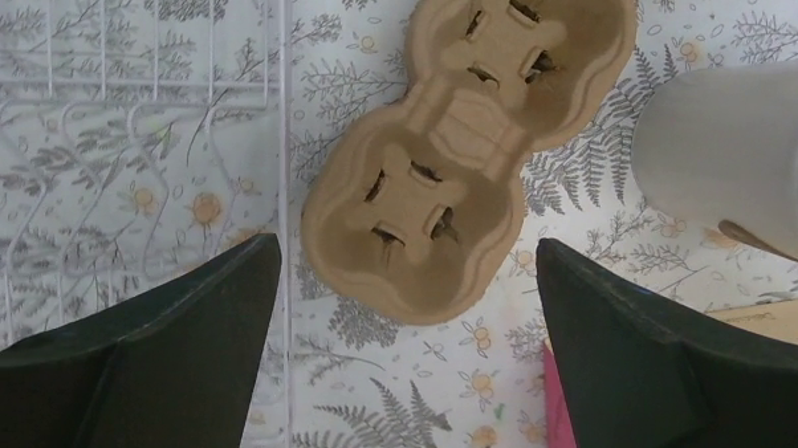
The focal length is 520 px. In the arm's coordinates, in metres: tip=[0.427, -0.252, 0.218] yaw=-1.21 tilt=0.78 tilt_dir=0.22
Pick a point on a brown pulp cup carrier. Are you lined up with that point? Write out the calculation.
Brown pulp cup carrier: at (520, 37)
Going straight down, the gripper lands at: (372, 190)
Gap right in the image ≈ 0.086 m
Gap up in the image ≈ 0.087 m
Image right, in the arm's axes = (cos(yaw), sin(yaw)) = (cos(-1.21), sin(-1.21)) = (0.353, -0.936)
Image up, in the arm's axes = (-sin(yaw), cos(yaw)) = (0.936, 0.353)
Move = gap right * image right + gap up * image up = 0.086 * (0.353, -0.936) + 0.087 * (0.936, 0.353) = (0.112, -0.050) m
New position = tip + move = (0.427, -0.252) + (0.112, -0.050) = (0.539, -0.302) m
Length of the move = sqrt(0.112^2 + (-0.050)^2) = 0.123 m
Lined up (within 0.02 m)? 0.123 >= 0.02, so no
